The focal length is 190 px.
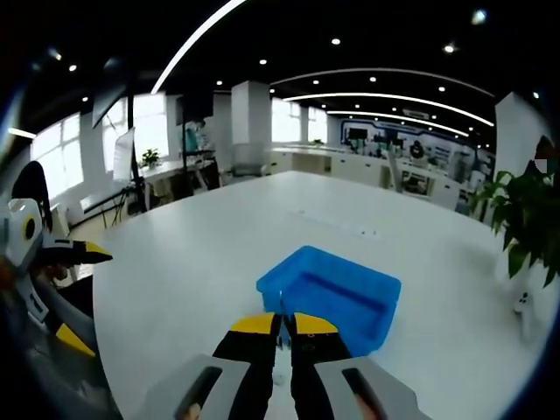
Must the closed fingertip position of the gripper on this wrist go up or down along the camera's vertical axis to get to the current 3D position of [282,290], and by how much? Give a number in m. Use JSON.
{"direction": "down", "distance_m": 0.040}

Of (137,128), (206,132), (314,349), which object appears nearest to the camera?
(314,349)

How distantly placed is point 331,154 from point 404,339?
2856 mm

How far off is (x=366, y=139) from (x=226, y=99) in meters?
3.90

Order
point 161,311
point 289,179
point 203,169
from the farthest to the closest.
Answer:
point 203,169
point 289,179
point 161,311

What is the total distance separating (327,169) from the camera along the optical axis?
385.4cm

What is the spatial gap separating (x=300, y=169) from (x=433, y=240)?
310.1 centimetres

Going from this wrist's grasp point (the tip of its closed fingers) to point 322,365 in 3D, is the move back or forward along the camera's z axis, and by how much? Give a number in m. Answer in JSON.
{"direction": "back", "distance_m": 0.075}

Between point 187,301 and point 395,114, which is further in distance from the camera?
point 395,114

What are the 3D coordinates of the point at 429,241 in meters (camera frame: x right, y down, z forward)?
(0.412, 0.051, 0.399)

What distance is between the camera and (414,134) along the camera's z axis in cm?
380.9

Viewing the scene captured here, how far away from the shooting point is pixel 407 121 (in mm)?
3750

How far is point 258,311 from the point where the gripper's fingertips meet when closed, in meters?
0.14

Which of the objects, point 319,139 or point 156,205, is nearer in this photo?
point 156,205

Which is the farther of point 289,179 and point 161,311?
point 289,179

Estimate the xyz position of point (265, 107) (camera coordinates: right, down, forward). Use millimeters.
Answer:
(-378, -2582, 3542)

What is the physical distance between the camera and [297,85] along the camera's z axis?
12.160ft

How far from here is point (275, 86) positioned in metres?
3.73

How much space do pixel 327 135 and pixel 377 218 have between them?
558.5 centimetres

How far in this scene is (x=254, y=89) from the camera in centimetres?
314.1

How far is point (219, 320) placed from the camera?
0.734ft

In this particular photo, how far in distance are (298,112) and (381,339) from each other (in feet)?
20.01

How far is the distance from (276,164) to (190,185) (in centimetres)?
175.8

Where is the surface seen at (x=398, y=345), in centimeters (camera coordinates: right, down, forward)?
(15.6, 16.5, 17.1)

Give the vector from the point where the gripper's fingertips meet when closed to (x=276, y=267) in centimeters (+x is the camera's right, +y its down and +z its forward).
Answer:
(-1.2, 0.2, 13.5)

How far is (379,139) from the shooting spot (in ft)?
14.48

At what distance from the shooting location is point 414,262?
0.33 meters
